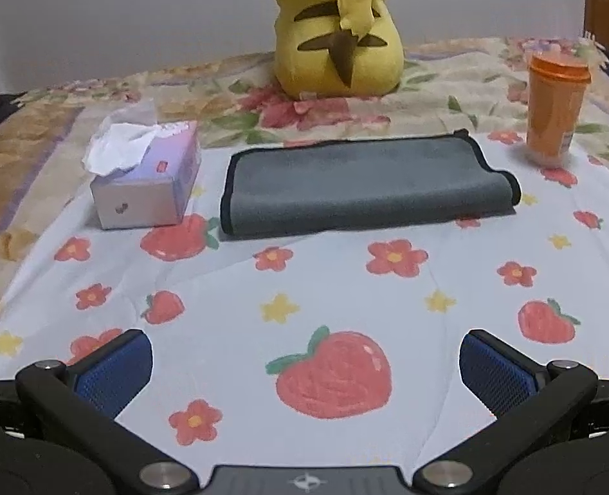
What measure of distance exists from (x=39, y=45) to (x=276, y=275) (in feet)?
5.846

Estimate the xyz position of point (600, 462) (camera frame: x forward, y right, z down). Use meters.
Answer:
(0.056, 0.044, 0.033)

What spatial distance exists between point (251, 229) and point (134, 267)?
0.378 ft

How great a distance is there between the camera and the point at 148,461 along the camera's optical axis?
0.212ft

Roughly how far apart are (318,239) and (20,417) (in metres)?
0.369

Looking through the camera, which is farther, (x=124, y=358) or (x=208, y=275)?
(x=208, y=275)

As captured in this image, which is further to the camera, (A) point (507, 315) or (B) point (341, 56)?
(B) point (341, 56)

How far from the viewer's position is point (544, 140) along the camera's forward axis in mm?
526

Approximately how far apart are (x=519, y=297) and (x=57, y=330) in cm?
37.8

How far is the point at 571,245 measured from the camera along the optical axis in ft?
1.341

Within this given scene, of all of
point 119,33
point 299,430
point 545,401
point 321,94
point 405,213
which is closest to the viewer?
point 545,401

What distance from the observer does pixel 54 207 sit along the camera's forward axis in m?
0.549

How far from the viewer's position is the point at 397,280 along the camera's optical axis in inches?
15.33

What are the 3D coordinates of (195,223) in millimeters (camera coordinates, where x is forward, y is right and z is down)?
(476, -110, -23)

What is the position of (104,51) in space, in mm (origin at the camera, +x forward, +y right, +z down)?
(1646, -788, -758)

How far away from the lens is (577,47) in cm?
98.9

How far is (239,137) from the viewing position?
702 millimetres

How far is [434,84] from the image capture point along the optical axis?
2.729 feet

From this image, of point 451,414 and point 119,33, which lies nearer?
point 451,414

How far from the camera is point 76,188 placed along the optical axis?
587 mm

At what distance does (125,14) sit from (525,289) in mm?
1741

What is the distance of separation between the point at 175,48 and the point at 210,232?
1478 millimetres

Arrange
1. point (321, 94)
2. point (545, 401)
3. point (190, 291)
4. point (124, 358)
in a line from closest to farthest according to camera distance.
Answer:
point (545, 401) < point (124, 358) < point (190, 291) < point (321, 94)
